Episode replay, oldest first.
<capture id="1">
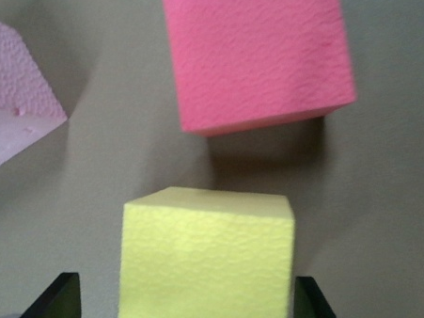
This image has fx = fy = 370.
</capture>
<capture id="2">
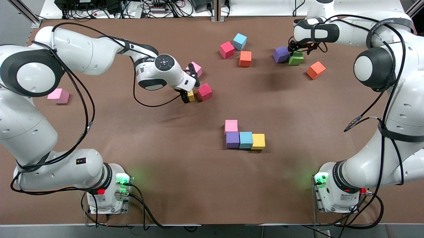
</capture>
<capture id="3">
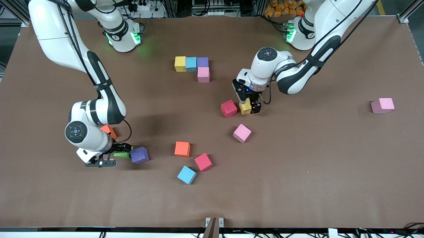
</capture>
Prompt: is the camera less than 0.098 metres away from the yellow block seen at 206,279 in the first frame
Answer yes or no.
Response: no

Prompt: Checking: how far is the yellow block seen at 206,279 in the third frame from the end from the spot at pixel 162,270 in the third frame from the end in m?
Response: 0.016 metres

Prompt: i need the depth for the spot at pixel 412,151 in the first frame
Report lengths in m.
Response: 0.174 metres

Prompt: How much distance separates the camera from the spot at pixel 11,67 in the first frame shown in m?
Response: 0.175 metres

